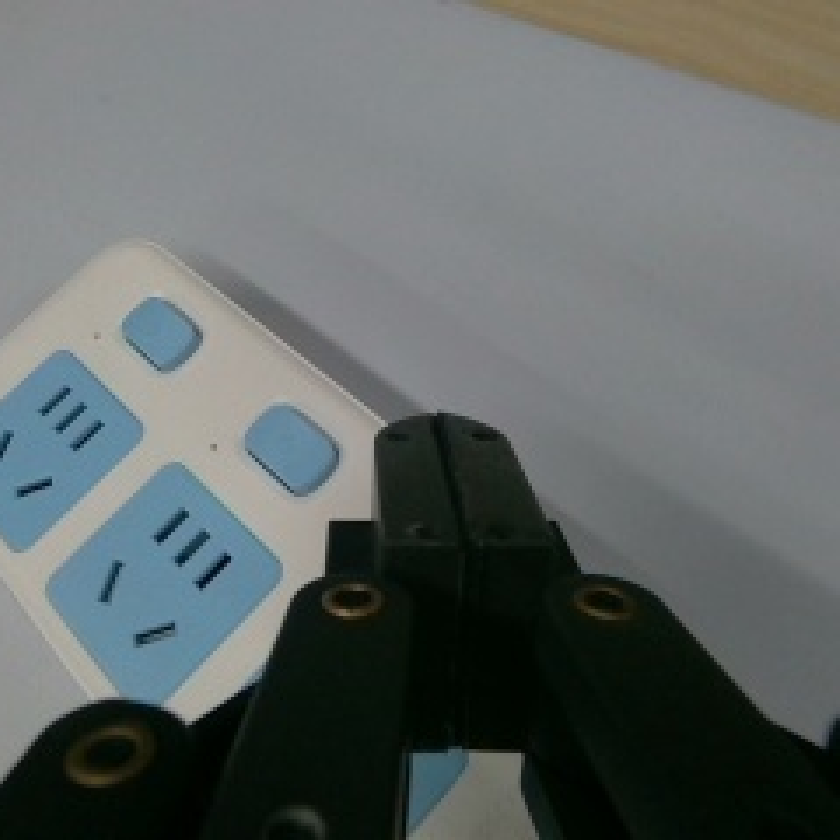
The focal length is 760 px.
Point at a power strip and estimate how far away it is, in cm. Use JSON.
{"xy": [141, 446], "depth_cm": 14.8}
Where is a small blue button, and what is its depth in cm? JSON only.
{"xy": [162, 337], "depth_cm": 15.8}
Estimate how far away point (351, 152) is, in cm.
21.1
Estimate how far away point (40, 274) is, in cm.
21.8
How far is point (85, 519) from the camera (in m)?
0.14
